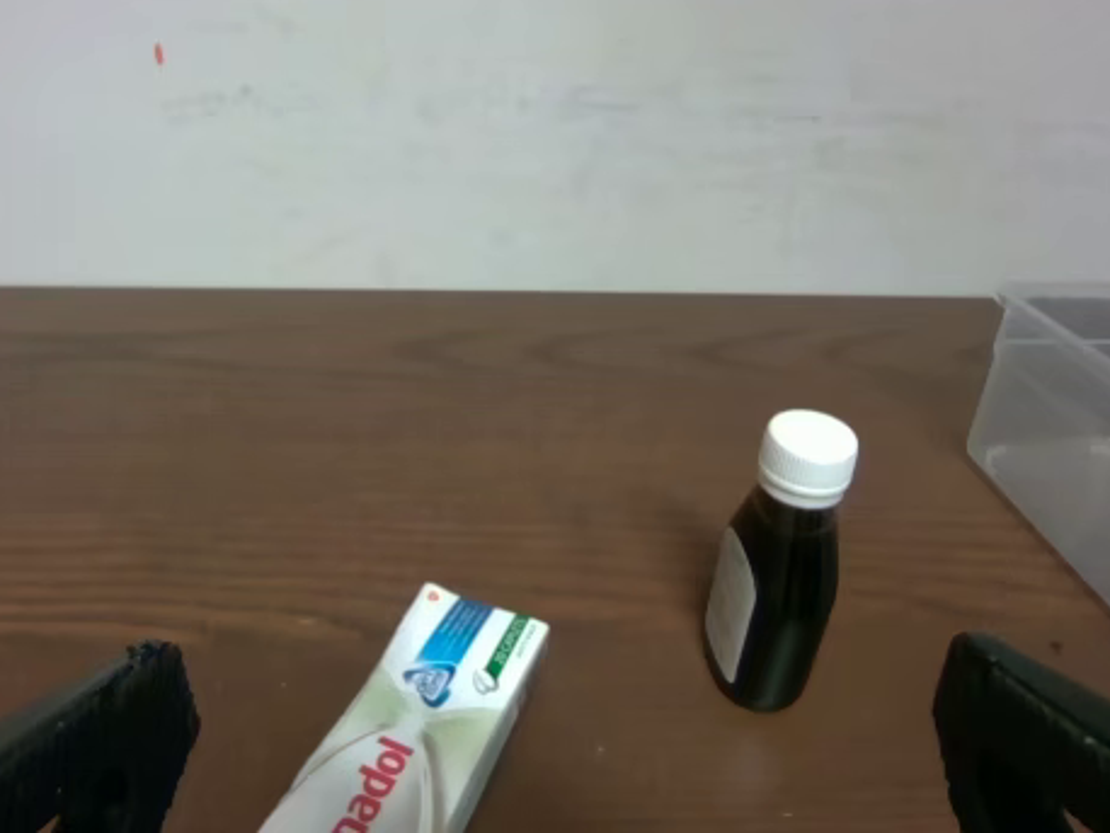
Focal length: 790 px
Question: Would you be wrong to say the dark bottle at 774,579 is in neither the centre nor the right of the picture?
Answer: yes

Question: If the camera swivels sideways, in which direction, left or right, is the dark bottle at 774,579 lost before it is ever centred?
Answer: left

